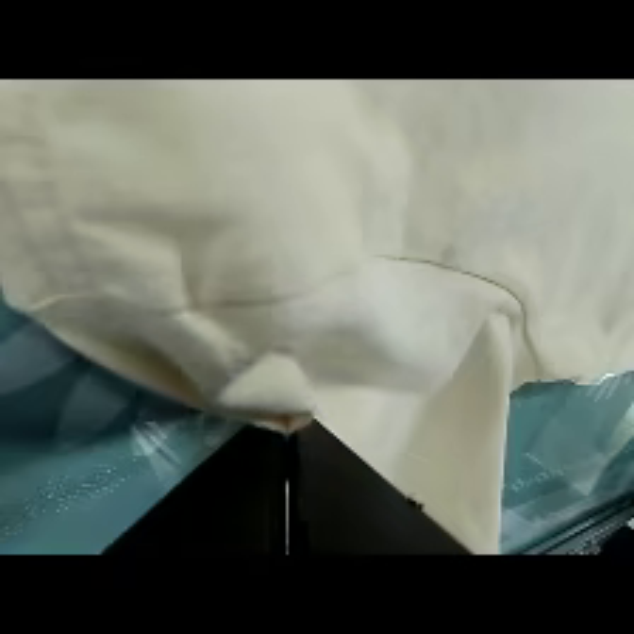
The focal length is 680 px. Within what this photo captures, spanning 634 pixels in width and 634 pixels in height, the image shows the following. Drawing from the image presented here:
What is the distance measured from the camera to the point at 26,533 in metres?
0.146
